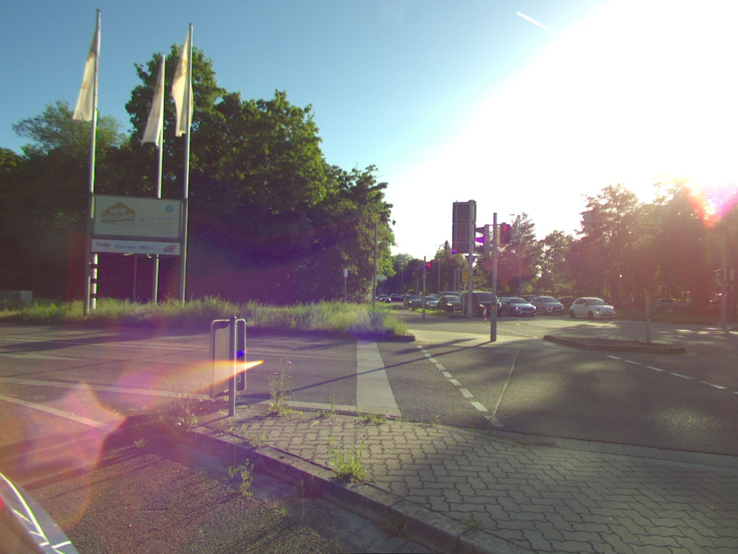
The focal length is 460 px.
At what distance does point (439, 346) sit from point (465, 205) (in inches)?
786

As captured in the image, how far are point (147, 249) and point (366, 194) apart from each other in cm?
2820

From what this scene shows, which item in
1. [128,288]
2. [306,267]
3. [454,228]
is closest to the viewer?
[454,228]

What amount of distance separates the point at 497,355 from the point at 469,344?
6.06 ft

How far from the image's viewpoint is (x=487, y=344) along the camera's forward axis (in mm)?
12060

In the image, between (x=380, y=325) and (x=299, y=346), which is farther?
(x=380, y=325)

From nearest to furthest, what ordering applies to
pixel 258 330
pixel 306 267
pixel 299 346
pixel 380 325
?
pixel 299 346, pixel 380 325, pixel 258 330, pixel 306 267

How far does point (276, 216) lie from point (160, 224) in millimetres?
20568

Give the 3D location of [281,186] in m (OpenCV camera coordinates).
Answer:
(-6.58, -6.61, 34.91)

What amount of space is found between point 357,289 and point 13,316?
27.7 m

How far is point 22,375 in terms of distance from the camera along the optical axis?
784 centimetres

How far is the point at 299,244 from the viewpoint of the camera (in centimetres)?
3753

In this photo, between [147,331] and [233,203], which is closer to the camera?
[147,331]

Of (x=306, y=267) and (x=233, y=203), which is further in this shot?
(x=306, y=267)

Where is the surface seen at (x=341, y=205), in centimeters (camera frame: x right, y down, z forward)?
(-267, -674, 4463)

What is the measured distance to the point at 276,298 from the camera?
35.7 metres

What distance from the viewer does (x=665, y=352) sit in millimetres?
10387

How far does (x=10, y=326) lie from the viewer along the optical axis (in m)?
16.7

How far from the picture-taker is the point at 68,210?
40.2 metres

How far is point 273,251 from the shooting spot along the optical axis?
36.8 m

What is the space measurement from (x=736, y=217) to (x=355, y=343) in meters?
47.0

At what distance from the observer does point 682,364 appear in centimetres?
895

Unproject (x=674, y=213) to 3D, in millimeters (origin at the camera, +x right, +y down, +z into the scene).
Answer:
(31967, -6524, 46873)
